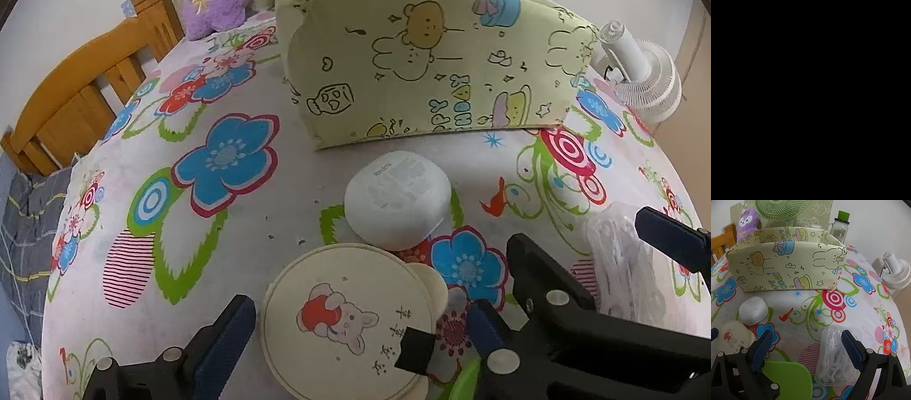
Which one is closer to the lens, the jar at (839, 229) or the green lid at (787, 378), in this image? the green lid
Could you estimate how far point (875, 298) is from the camera? 210 millimetres
I'm trying to tell which is farther from the camera, the table at (804, 304) or point (742, 252). the table at (804, 304)
Judge whether point (763, 355) lies more than 37 millimetres away from the camera. yep
camera to point (809, 377) distance pls 94 millimetres
What's the depth to point (826, 311)? 166 millimetres
